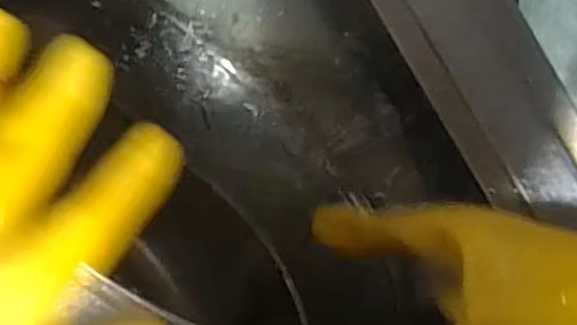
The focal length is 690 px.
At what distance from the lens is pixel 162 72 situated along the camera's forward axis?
1.983 feet

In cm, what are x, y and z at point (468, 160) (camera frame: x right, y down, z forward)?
(11.2, -0.1, 42.1)

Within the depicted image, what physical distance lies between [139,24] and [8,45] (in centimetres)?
35.8

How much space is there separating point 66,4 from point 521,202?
0.399 m

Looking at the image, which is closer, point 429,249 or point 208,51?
point 429,249

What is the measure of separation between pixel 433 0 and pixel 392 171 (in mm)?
201

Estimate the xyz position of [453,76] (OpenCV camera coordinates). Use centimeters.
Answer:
(10.1, -5.3, 41.7)

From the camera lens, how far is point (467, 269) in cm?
35.3

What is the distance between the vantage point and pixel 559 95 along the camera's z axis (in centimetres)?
41.6

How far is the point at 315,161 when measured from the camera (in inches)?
23.40

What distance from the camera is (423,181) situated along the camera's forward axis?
1.876 feet

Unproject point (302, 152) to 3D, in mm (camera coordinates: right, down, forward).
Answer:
(13, -8, 596)

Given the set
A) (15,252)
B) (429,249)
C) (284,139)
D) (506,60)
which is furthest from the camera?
(284,139)

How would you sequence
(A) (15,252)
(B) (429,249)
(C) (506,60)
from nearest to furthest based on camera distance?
1. (A) (15,252)
2. (B) (429,249)
3. (C) (506,60)

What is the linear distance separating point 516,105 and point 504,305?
0.445ft

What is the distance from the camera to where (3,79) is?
25.3cm

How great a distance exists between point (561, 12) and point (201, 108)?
33.3 cm

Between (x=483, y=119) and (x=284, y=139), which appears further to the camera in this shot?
(x=284, y=139)

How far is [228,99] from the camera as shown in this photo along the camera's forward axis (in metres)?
0.599

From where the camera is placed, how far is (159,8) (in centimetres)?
60.0

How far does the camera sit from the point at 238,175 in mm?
606

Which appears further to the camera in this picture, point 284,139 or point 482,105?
point 284,139

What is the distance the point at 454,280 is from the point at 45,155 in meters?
0.215
